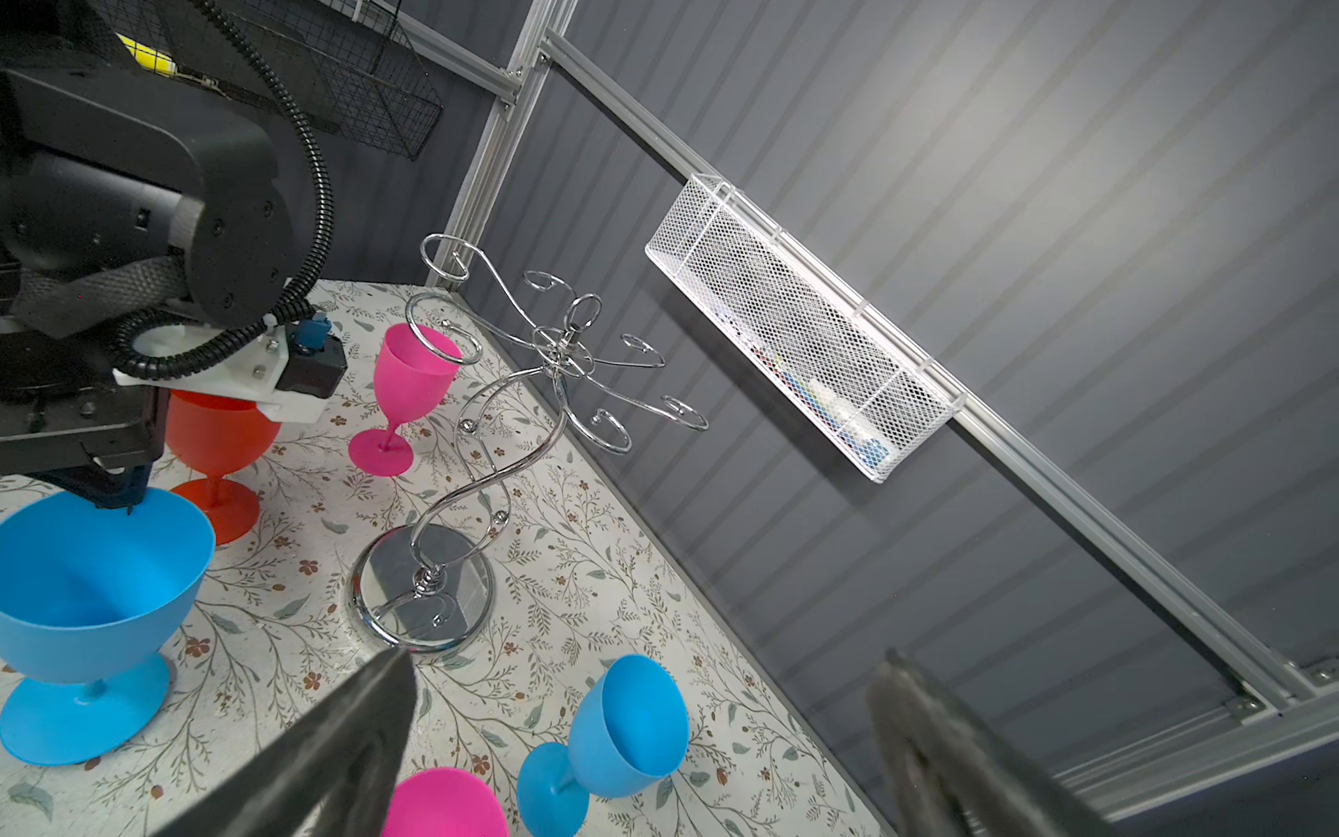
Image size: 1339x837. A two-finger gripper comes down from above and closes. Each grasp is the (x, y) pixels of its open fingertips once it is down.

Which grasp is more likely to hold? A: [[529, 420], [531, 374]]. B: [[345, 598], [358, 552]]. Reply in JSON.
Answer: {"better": "A", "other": "slips"}

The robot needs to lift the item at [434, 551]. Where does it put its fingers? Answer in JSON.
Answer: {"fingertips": [[499, 376], [580, 426]]}

